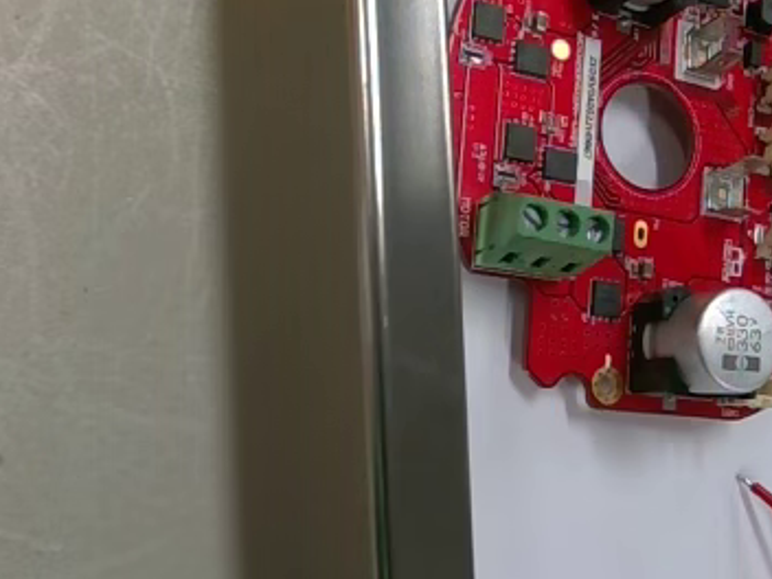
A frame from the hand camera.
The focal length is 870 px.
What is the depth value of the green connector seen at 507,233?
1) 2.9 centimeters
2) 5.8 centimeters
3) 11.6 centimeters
3) 11.6 centimeters
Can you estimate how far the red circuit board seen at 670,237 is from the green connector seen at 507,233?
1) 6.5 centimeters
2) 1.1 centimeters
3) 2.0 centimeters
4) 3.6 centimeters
4) 3.6 centimeters
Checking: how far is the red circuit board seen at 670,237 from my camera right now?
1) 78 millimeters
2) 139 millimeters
2) 139 millimeters
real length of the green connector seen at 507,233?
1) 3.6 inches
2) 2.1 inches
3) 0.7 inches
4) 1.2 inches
3) 0.7 inches
